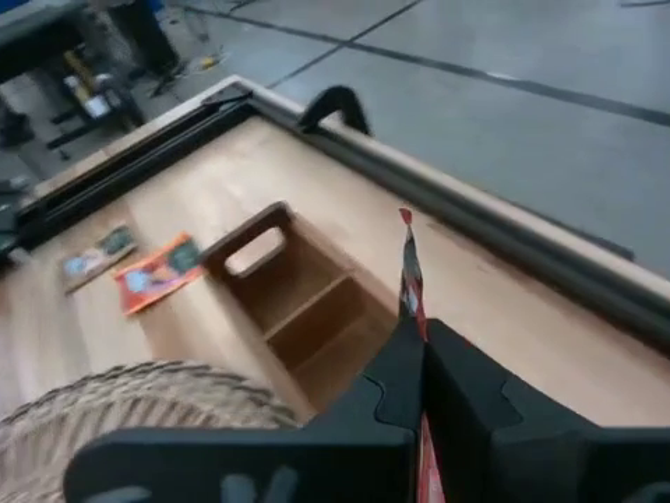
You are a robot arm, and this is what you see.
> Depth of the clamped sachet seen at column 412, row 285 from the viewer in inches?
I'd estimate 4.3 inches.
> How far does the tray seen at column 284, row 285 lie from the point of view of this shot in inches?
13.2 inches.
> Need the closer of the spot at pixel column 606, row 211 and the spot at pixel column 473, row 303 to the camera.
That would be the spot at pixel column 473, row 303.
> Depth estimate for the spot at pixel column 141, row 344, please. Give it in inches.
It's about 14.3 inches away.
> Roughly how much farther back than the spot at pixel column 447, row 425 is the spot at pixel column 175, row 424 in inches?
8.5 inches farther.
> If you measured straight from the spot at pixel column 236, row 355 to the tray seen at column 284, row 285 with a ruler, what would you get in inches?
It's about 2.3 inches.
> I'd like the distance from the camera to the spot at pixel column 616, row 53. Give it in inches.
That's 75.9 inches.
